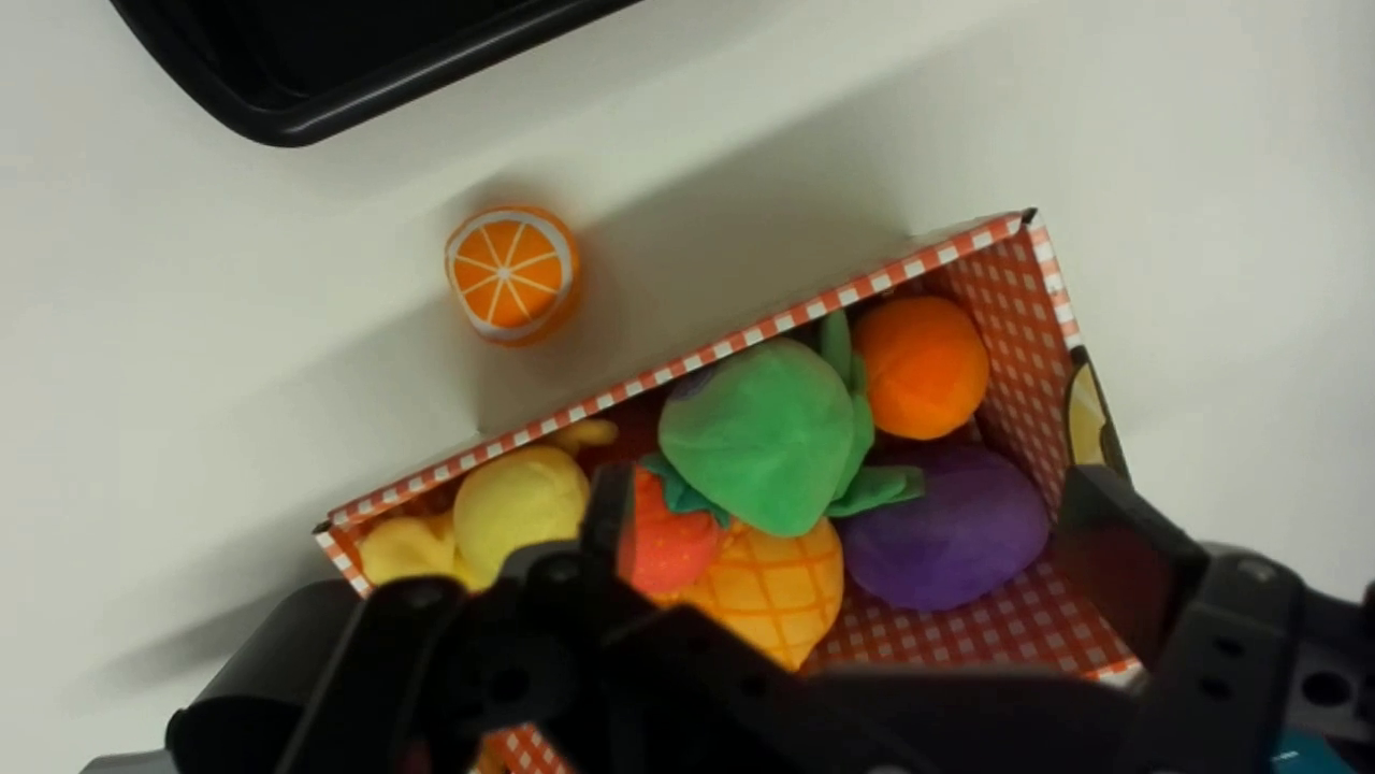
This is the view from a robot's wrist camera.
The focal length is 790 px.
Question: If the photo were flipped upside down, which of the purple toy located at 938,546 or the green plush toy located at 766,423 would end up nearer the bottom edge?
Answer: the green plush toy

Question: Suppose a robot drags the orange toy located at 918,345 a little to the left. Relative to the image, is that away from the centre or toward the centre?
Answer: toward the centre

Question: Rotating the image by a full turn, which half holds the orange toy located at 918,345, right or left?
Answer: right

Question: Would shoving the purple toy located at 938,546 leftward bring it closer to the middle of the picture?
Answer: yes

Question: Cutting away the image from the bottom up, is the green plush toy located at 766,423 gone before the purple toy located at 938,546?
Answer: no

